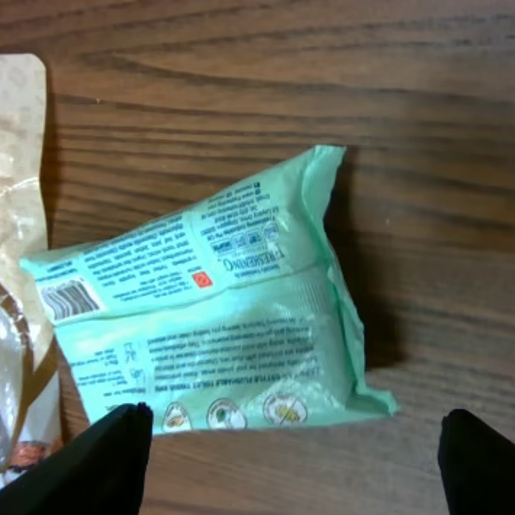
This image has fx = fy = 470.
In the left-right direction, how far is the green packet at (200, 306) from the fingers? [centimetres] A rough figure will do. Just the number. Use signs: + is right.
-3
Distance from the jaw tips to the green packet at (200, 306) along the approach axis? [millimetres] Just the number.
51
